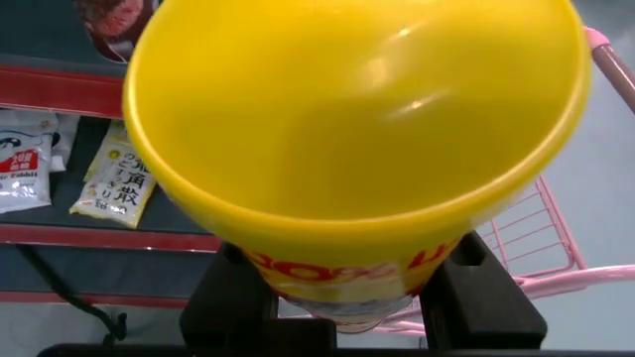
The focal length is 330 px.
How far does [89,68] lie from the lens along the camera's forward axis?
11.27 inches

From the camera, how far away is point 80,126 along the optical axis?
2.390 ft

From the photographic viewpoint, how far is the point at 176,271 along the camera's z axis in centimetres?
98.9

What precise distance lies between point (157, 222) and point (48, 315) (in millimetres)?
638

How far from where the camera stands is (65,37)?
0.990 feet

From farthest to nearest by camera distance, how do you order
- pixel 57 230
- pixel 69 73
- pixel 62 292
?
pixel 62 292, pixel 57 230, pixel 69 73

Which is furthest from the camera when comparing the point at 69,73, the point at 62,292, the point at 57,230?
the point at 62,292

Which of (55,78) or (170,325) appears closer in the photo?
(55,78)

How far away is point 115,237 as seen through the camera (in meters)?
0.647

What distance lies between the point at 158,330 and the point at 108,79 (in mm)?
923

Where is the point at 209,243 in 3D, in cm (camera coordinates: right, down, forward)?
(-21.7, 13.2, 66.7)

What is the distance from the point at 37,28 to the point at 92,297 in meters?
0.893

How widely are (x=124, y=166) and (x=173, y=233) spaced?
177 mm

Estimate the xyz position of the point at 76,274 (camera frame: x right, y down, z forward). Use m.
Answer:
(-0.699, 0.278, 0.948)

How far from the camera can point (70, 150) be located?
693 millimetres

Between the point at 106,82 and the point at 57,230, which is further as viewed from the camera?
the point at 57,230

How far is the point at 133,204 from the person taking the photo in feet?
2.110

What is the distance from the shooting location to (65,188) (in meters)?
0.654

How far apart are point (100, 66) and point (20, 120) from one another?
556mm

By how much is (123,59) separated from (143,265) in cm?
86.5

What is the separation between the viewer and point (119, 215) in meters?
0.632

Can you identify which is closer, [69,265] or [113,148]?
[113,148]

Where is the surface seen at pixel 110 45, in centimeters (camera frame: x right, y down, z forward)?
(-17.4, -11.4, 27.3)
